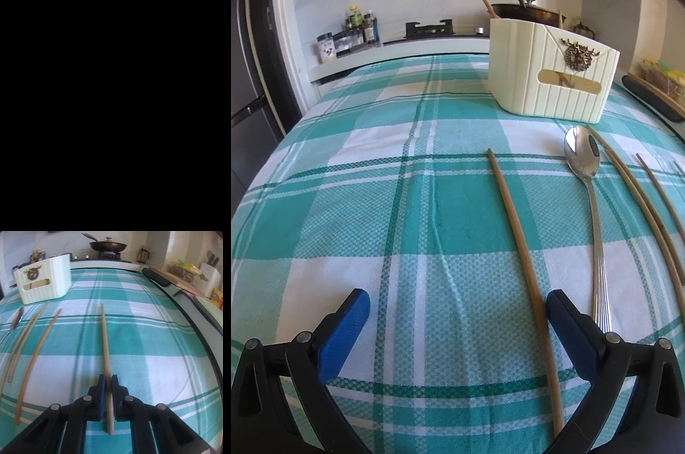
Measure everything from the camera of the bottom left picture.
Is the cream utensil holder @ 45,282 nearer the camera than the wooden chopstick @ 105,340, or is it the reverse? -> the wooden chopstick
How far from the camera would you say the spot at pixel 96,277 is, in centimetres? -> Close to 41 centimetres.
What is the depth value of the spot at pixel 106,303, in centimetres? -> About 24 centimetres from the camera.
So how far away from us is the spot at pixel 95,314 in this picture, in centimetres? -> Depth: 21 centimetres.
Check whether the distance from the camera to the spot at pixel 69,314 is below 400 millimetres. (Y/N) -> Y
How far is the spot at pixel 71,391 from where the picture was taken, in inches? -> Roughly 4 inches.
